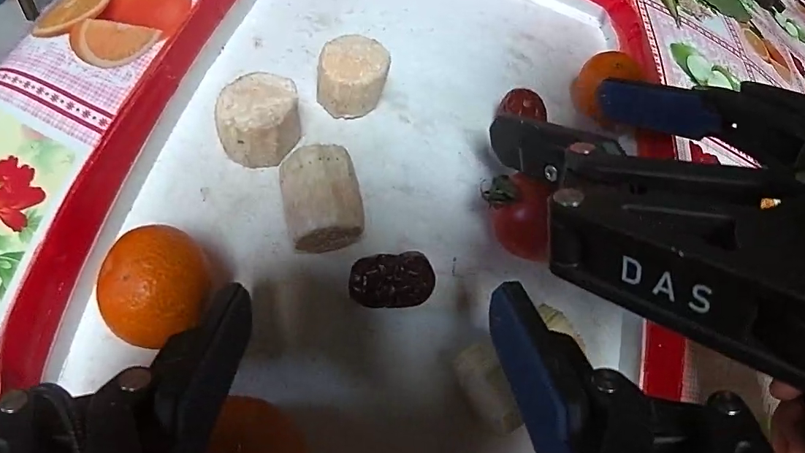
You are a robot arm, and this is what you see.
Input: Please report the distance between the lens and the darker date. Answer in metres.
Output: 0.130 m
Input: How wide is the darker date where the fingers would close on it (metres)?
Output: 0.017 m
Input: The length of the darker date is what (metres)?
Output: 0.026 m
